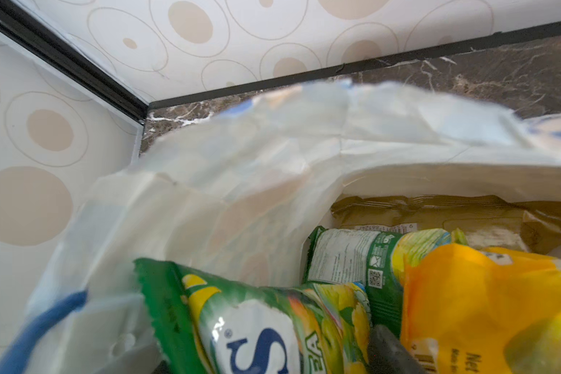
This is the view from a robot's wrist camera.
Question: Does the gold-brown foil bag located at [468, 218] appear somewhere other than right of the photo's centre?
[A] yes [B] no
Answer: B

Question: Would cropping away the right half of this picture keep the part of the gold-brown foil bag located at [468, 218] in view?
[A] yes [B] no
Answer: B

